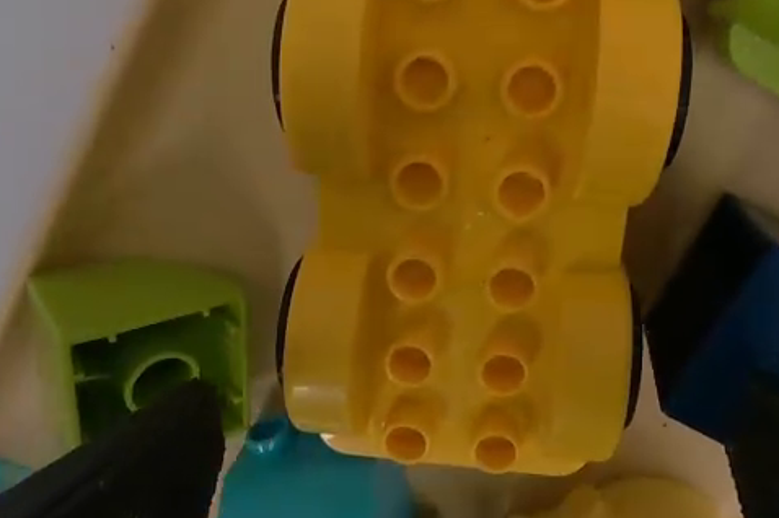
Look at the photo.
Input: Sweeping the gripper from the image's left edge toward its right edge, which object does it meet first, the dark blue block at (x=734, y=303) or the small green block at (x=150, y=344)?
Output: the small green block
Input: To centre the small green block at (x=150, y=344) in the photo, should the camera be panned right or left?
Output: left
